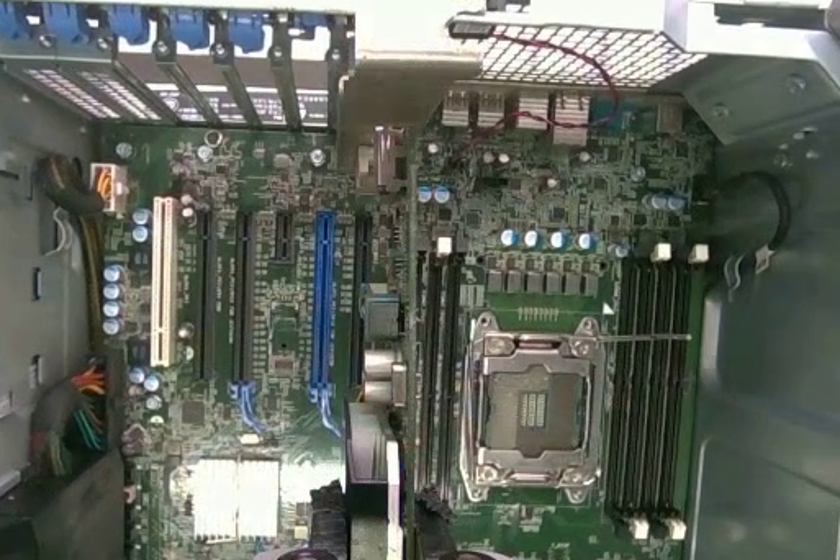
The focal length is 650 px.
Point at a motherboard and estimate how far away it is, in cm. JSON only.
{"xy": [513, 270], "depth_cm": 34.0}
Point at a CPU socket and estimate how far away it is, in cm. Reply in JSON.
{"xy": [534, 385], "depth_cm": 34.5}
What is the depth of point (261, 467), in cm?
34.2
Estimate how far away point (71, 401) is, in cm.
28.9
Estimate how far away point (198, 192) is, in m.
0.34
